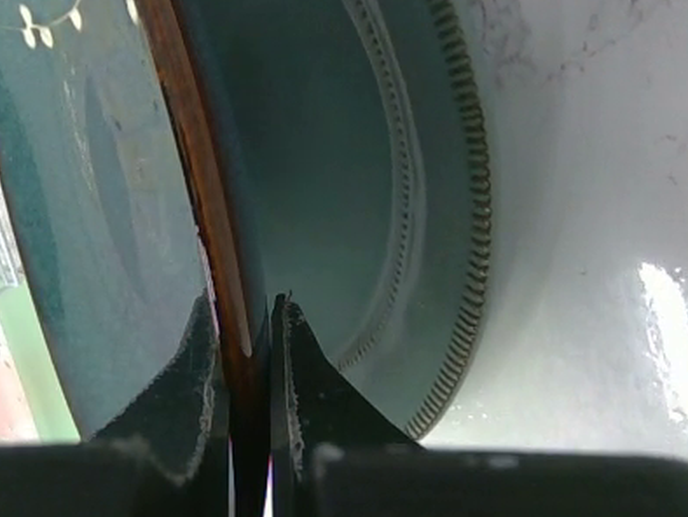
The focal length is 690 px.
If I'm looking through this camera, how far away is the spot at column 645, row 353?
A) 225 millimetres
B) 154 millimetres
B
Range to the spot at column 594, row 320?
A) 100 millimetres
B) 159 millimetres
B
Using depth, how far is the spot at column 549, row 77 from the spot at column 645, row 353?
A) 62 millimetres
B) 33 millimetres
A
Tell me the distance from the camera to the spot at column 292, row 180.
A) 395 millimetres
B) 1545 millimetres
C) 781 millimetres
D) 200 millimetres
D
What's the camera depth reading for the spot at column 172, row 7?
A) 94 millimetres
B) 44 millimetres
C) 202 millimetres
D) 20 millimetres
A
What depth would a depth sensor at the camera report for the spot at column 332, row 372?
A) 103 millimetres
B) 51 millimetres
A
